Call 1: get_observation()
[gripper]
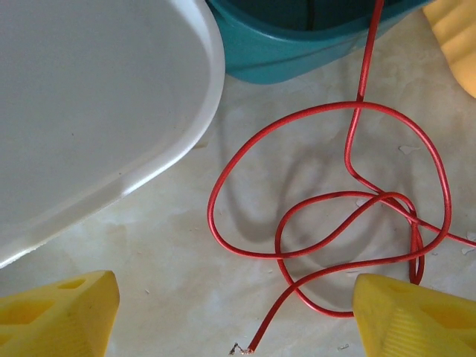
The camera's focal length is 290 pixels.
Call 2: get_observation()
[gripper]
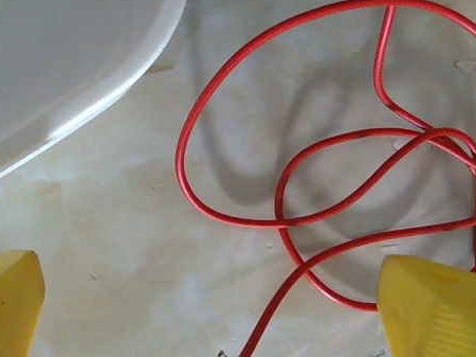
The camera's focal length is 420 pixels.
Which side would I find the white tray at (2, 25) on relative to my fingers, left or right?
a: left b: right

a

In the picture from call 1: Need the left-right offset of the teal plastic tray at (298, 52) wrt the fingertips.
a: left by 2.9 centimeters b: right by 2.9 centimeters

b

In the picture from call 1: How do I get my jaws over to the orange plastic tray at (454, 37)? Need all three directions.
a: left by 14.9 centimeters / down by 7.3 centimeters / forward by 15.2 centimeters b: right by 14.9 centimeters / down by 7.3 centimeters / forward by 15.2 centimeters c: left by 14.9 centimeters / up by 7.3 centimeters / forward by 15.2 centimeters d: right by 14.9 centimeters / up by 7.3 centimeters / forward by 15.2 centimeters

d

